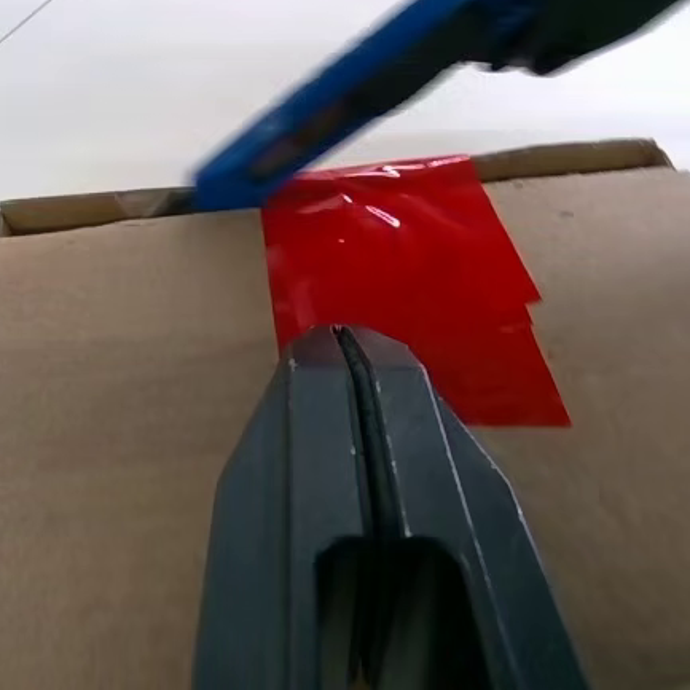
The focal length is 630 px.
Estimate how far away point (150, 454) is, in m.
0.094
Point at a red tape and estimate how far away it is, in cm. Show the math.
Pixel: (400, 250)
Edges: (275, 317), (535, 287)
Apparent size = √((535 − 275)² + (317 − 287)²) = 262 px
True size ≈ 4.8 cm
Depth = focal length × true size ÷ apparent size = 630 × 4.8 ÷ 262 = 11.5 cm
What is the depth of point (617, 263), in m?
0.117
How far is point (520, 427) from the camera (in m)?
0.098
